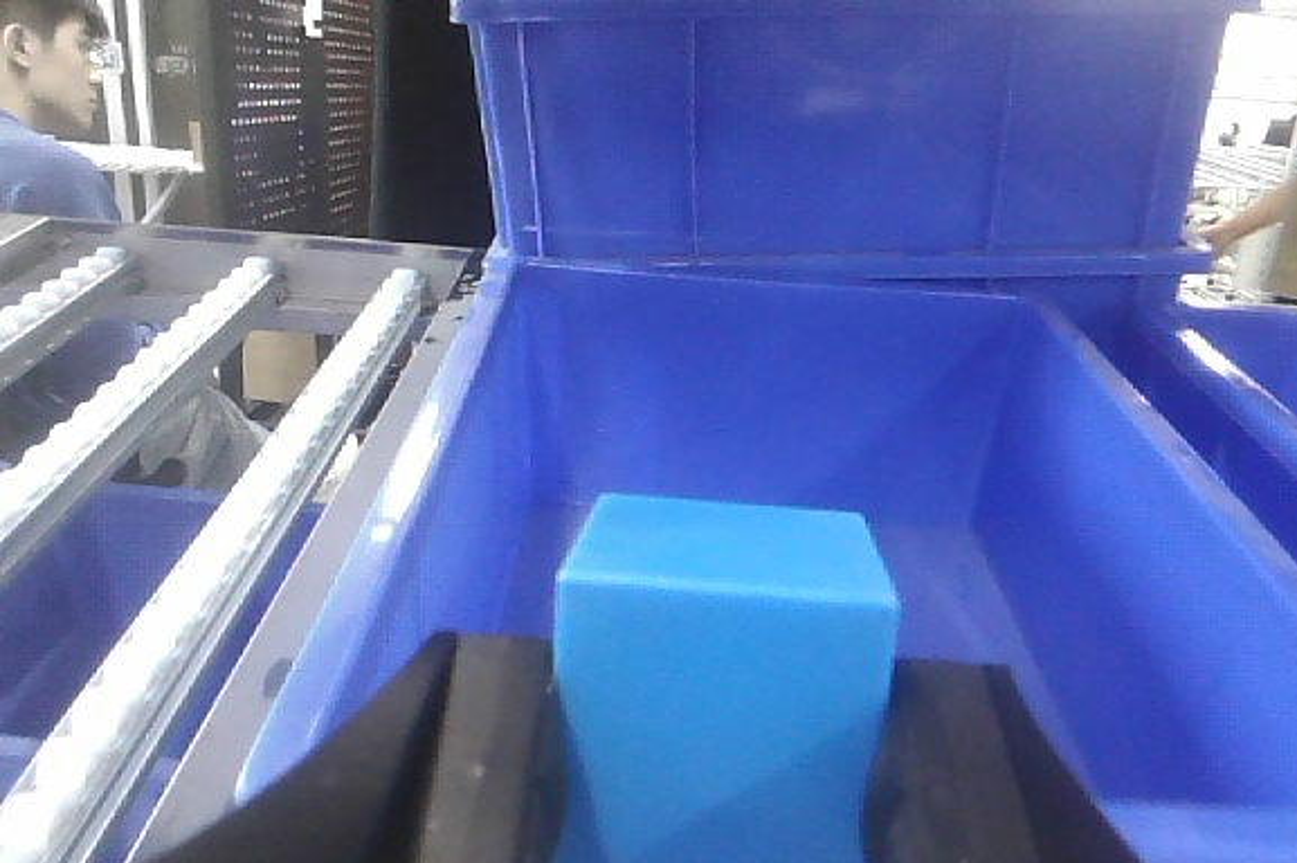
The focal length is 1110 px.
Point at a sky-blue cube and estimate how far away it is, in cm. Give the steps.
Position in the image: (724, 677)
Endpoints: (558, 684), (885, 709)
Span in the image = √((885 − 558)² + (709 − 684)²) = 328 px
Physical span ≈ 3.3 cm
Distance = focal length × physical span ÷ span in the image = 1110 × 3.3 ÷ 328 = 11.2 cm
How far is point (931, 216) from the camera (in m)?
0.71
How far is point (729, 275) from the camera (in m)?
0.72
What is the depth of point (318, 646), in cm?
34.9
